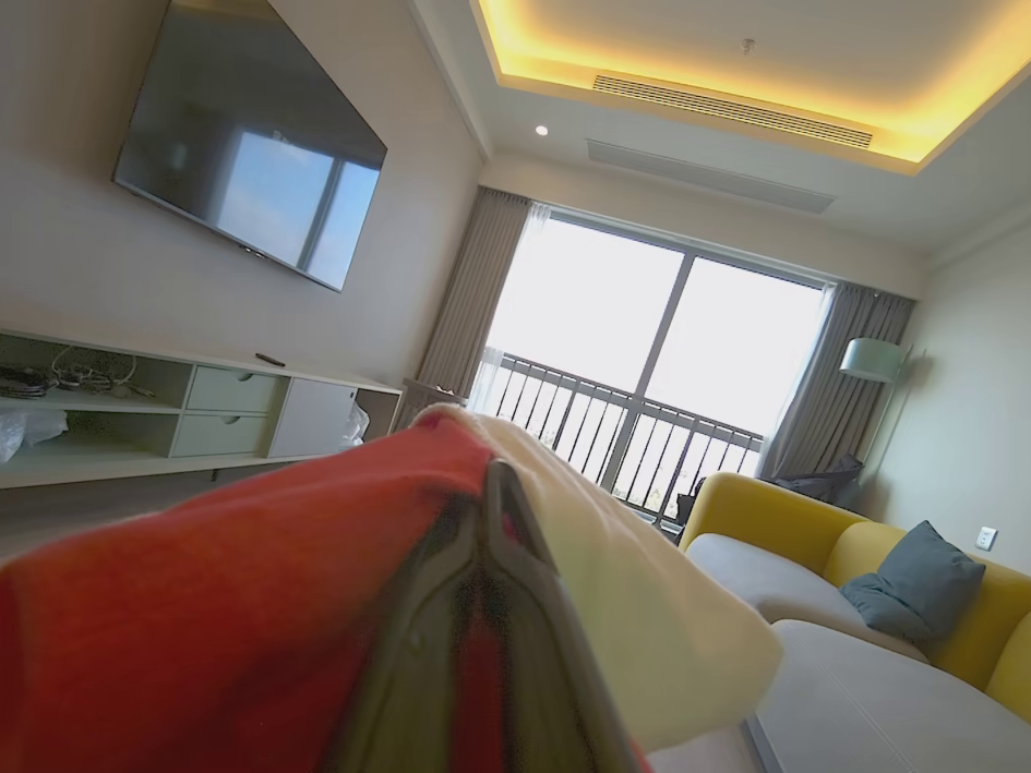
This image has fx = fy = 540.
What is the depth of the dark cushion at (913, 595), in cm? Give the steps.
True span ≈ 33.2 cm
Edge pixels: (874, 628), (963, 555)
Apparent span = √((963 - 874)² + (628 - 555)²) = 115 px
Depth = focal length · true span / apparent span = 540 · 33.2 / 115 = 155.9 cm
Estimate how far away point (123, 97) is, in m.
1.425
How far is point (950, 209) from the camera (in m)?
2.584
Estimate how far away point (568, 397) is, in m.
3.632
